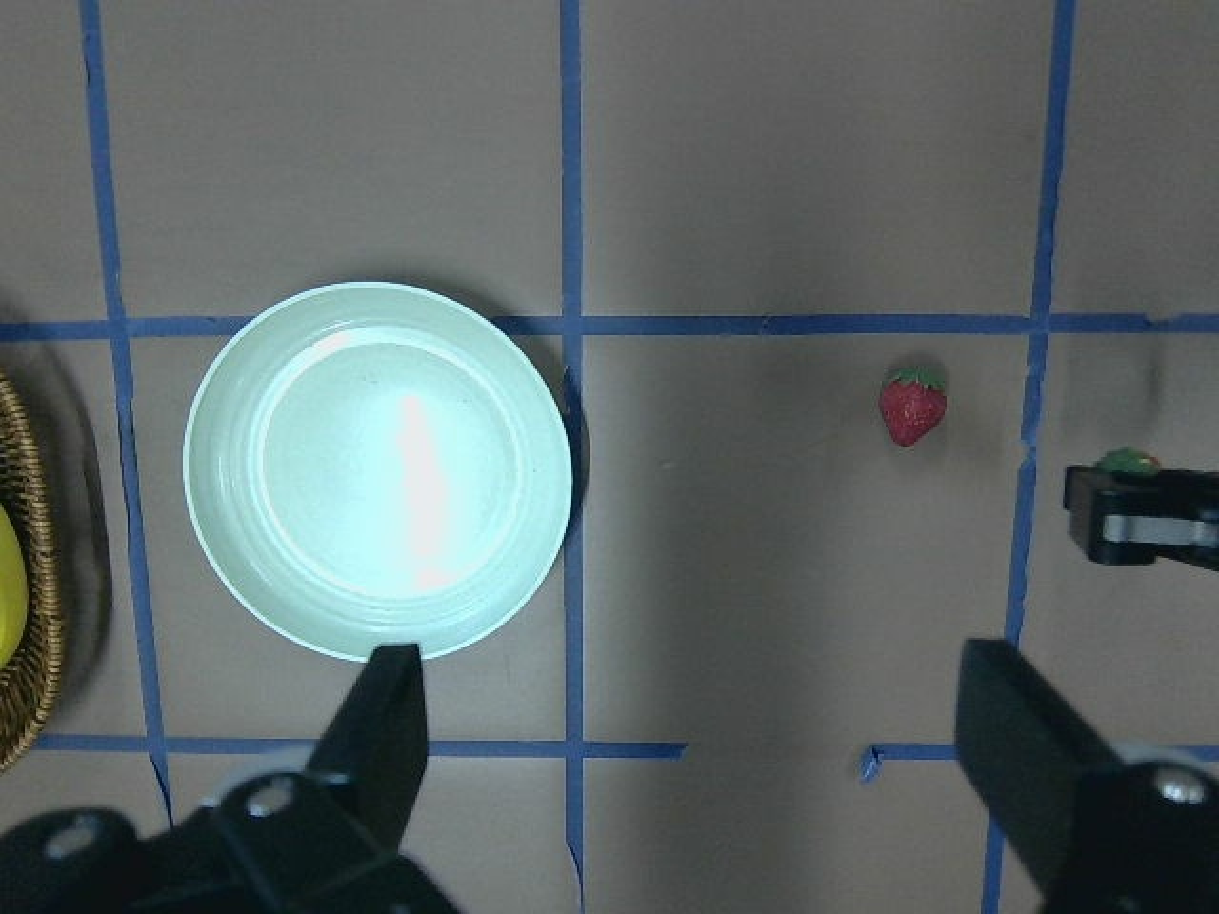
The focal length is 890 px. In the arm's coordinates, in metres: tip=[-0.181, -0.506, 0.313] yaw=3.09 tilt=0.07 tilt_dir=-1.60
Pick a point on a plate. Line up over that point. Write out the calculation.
Plate: pixel (378, 457)
Spot straight below the gripper: (662, 444)
Offset right in the image ≈ -0.150 m
Offset up in the image ≈ -0.005 m
Image right, in the arm's axes = (cos(yaw), sin(yaw)) = (cos(3.09), sin(3.09)) = (-0.999, 0.052)
Image up, in the arm's axes = (-sin(yaw), cos(yaw)) = (-0.052, -0.999)
Move = offset right × image right + offset up × image up = -0.150 × (-0.999, 0.052) + (-0.005) × (-0.052, -0.999) = (0.150, -0.003) m
Target = tip + move = (-0.181, -0.506) + (0.150, -0.003) = (-0.031, -0.509) m
Distance to move = √(0.150² + (-0.003)²) = 0.150 m
Lined up before moving (within 0.02 m)? 0.150 ≥ 0.02, so no
